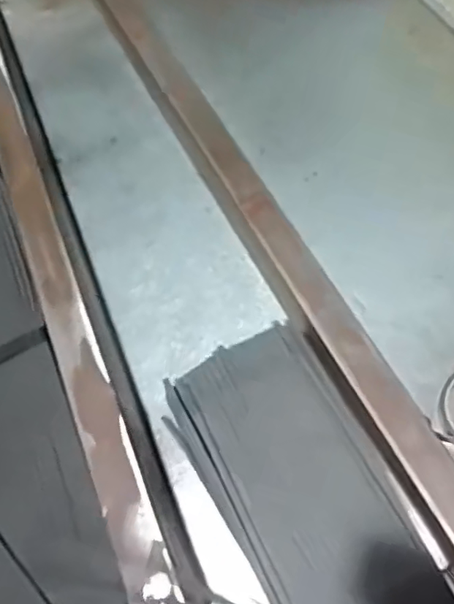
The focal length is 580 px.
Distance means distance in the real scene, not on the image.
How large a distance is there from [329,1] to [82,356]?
2.158 feet

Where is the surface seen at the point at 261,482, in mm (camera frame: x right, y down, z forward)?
(29, 143, 457)

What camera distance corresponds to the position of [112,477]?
48.4 centimetres

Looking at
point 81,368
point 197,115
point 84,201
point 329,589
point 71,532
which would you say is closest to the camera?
point 329,589

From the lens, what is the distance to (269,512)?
0.443m

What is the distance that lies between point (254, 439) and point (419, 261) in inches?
11.60

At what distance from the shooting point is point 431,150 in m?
0.702

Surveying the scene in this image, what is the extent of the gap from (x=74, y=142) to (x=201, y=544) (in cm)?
52.6

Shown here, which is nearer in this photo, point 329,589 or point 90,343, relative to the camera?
point 329,589

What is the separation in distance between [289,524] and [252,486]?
4.1 cm

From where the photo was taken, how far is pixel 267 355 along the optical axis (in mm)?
520

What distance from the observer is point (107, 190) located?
2.422 feet

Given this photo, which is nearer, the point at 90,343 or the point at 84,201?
the point at 90,343

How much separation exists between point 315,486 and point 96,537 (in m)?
0.175

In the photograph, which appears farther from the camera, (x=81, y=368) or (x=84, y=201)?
(x=84, y=201)

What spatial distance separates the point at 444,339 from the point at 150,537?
0.341 m

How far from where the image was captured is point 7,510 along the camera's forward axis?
19.83 inches

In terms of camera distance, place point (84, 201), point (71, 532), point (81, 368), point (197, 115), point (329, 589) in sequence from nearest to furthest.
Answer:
1. point (329, 589)
2. point (71, 532)
3. point (81, 368)
4. point (197, 115)
5. point (84, 201)

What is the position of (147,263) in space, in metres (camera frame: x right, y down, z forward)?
(-0.087, -0.043, 0.688)

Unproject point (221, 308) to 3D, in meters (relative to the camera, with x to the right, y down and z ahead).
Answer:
(-0.002, 0.008, 0.637)

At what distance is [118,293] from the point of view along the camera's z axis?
671mm

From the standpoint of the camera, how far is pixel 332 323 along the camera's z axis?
516mm

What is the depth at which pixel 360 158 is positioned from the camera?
2.325ft
